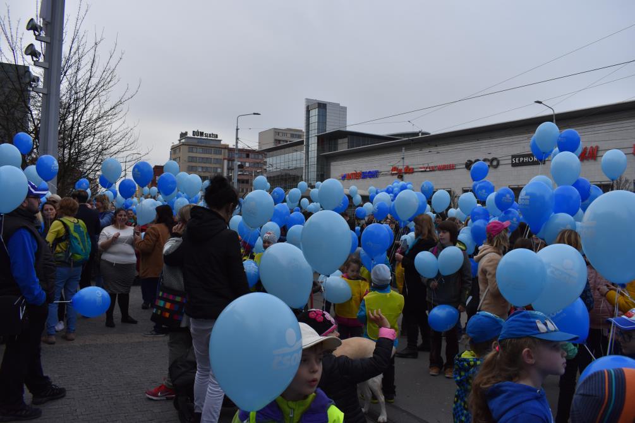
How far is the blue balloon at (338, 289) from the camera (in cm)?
481.6
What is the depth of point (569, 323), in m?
3.25
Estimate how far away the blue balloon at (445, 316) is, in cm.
488.3
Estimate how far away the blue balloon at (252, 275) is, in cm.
496.5
